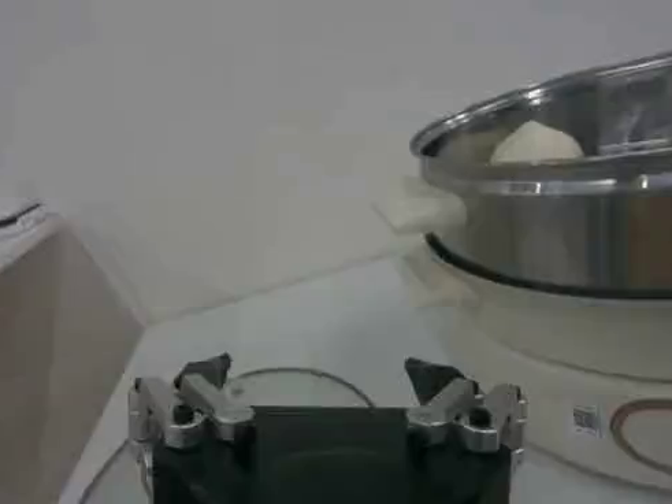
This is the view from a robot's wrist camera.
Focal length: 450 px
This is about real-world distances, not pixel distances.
the spot at <115, 45> to the spot at <539, 355> dist - 0.589 m
the spot at <461, 329> to the spot at <7, 317> dist - 0.693 m
the spot at <671, 251> to the spot at <0, 438> dist - 0.882 m
the spot at <0, 438> depth value - 0.676 m
